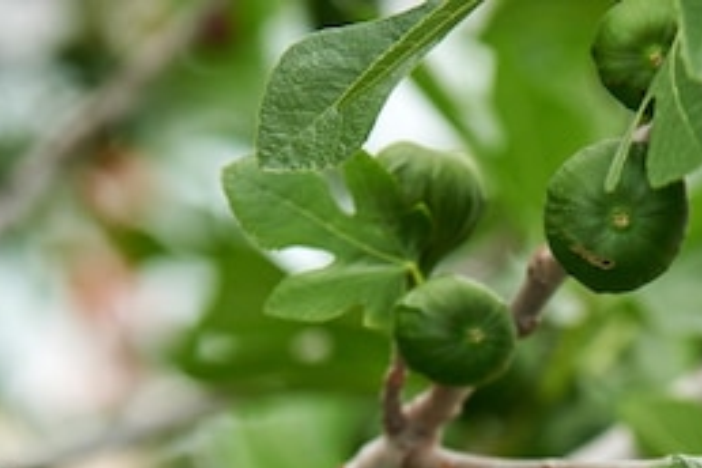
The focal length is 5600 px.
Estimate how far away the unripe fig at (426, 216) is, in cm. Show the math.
Endpoints: (391, 143), (435, 266)
Actual span ≈ 3.1 cm
Span in pixels = √((435 - 391)² + (266 - 143)²) = 131 px
Depth = focal length · actual span / span in pixels = 5600 · 3.1 / 131 = 132.5 cm
